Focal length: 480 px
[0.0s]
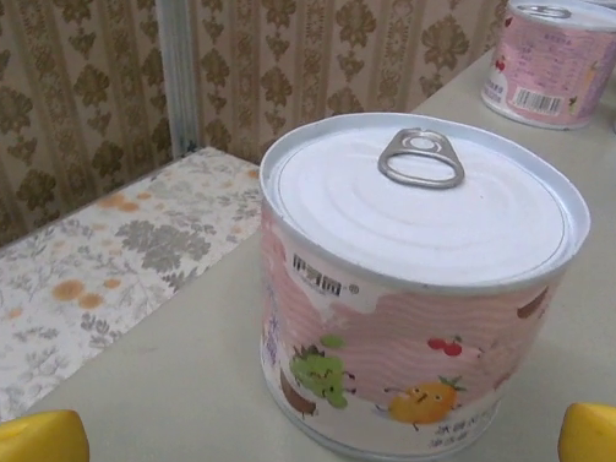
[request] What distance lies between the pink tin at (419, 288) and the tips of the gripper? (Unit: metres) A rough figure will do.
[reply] roughly 0.03 m
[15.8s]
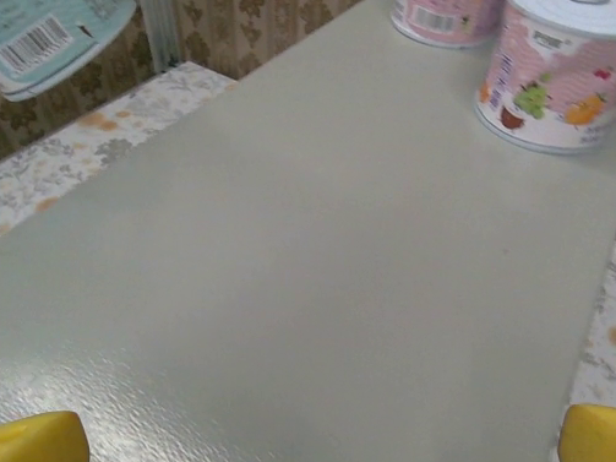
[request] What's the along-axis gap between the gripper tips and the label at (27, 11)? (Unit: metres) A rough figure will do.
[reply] roughly 0.13 m
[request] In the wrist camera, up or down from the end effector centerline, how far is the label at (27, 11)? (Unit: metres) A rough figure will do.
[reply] up 0.08 m
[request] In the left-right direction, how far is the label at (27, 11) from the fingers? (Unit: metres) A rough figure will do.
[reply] left 0.11 m
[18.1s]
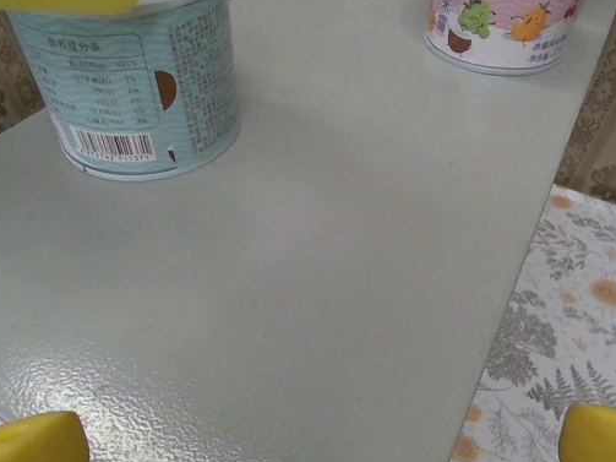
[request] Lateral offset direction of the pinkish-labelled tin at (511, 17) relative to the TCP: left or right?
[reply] right
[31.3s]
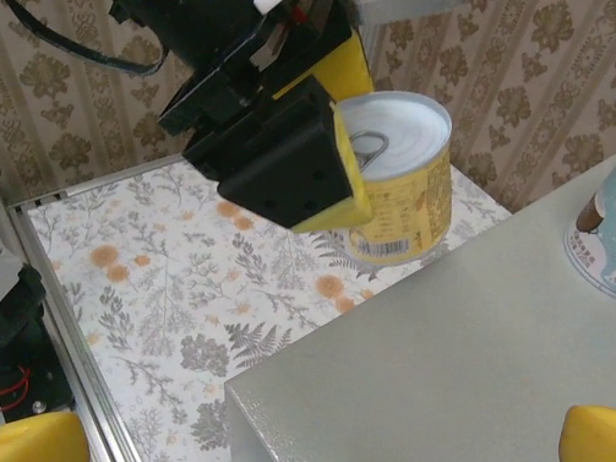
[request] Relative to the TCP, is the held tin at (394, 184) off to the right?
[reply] yes
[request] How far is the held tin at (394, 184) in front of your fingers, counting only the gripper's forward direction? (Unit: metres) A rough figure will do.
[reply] roughly 0.14 m
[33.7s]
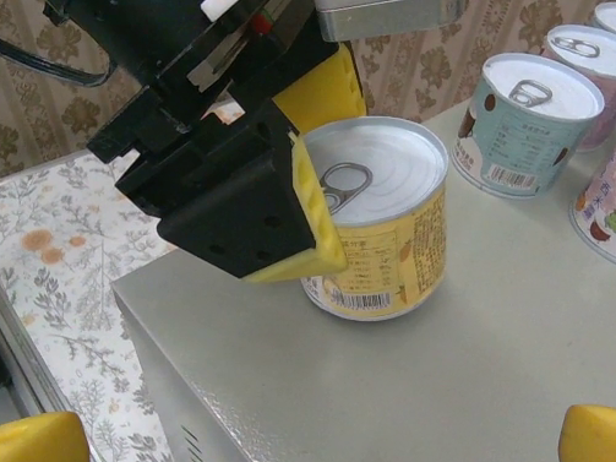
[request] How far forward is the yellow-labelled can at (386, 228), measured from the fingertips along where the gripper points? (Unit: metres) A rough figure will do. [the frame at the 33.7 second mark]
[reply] roughly 0.10 m
